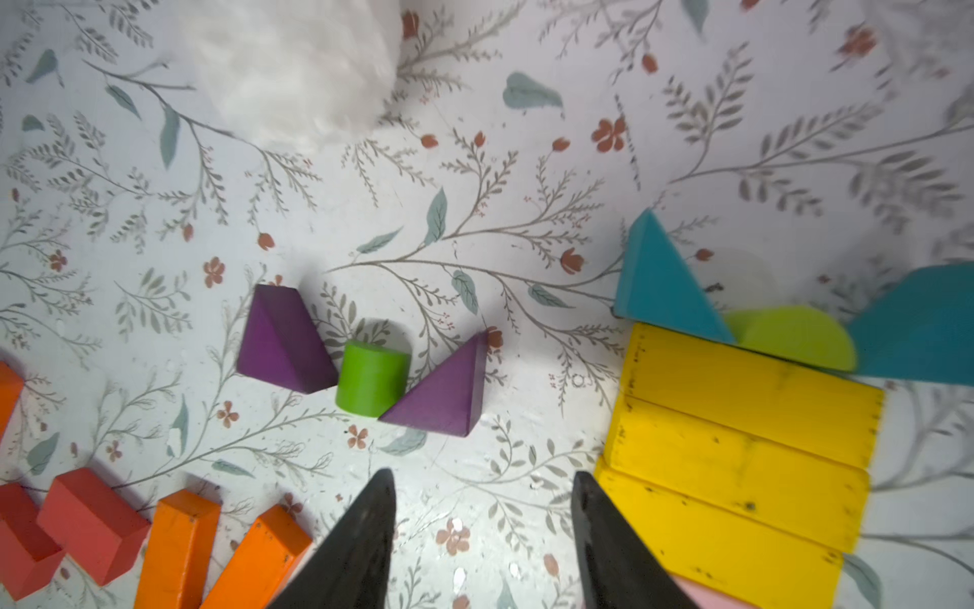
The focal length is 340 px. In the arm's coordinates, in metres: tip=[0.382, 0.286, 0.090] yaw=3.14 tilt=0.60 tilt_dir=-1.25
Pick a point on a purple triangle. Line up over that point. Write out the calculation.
Purple triangle: pixel (441, 404)
Spot straight below the gripper: (517, 426)
Error right in the picture ~ -0.029 m
Error up in the picture ~ 0.013 m
Picture right, in the arm's axes = (cos(yaw), sin(yaw)) = (cos(3.14), sin(3.14)) = (-1.000, 0.002)
Picture up, in the arm's axes = (-sin(yaw), cos(yaw)) = (-0.002, -1.000)
Move = error right * picture right + error up * picture up = -0.029 * (-1.000, 0.002) + 0.013 * (-0.002, -1.000) = (0.029, -0.013) m
Target = tip + move = (0.382, 0.286) + (0.029, -0.013) = (0.411, 0.273) m
Length of the move = sqrt(0.029**2 + (-0.013)**2) = 0.032 m
Lined up to begin with (within 0.02 m)? 0.032 >= 0.02, so no
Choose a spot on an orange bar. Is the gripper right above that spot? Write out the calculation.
Orange bar: pixel (184, 523)
Spot straight below the gripper: (517, 426)
Error right in the picture ~ -0.179 m
Error up in the picture ~ -0.055 m
Picture right, in the arm's axes = (cos(yaw), sin(yaw)) = (cos(3.14), sin(3.14)) = (-1.000, 0.002)
Picture up, in the arm's axes = (-sin(yaw), cos(yaw)) = (-0.002, -1.000)
Move = error right * picture right + error up * picture up = -0.179 * (-1.000, 0.002) + (-0.055) * (-0.002, -1.000) = (0.179, 0.055) m
Target = tip + move = (0.382, 0.286) + (0.179, 0.055) = (0.561, 0.341) m
Length of the move = sqrt(0.179**2 + 0.055**2) = 0.187 m
Lined up (within 0.02 m)? 0.187 >= 0.02, so no
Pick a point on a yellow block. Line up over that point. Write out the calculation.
Yellow block: pixel (745, 559)
Spot straight below the gripper: (517, 426)
Error right in the picture ~ 0.091 m
Error up in the picture ~ -0.040 m
Picture right, in the arm's axes = (cos(yaw), sin(yaw)) = (cos(3.14), sin(3.14)) = (-1.000, 0.002)
Picture up, in the arm's axes = (-sin(yaw), cos(yaw)) = (-0.002, -1.000)
Move = error right * picture right + error up * picture up = 0.091 * (-1.000, 0.002) + (-0.040) * (-0.002, -1.000) = (-0.091, 0.040) m
Target = tip + move = (0.382, 0.286) + (-0.091, 0.040) = (0.291, 0.326) m
Length of the move = sqrt((-0.091)**2 + 0.040**2) = 0.099 m
Lined up to begin with (within 0.02 m)? 0.099 >= 0.02, so no
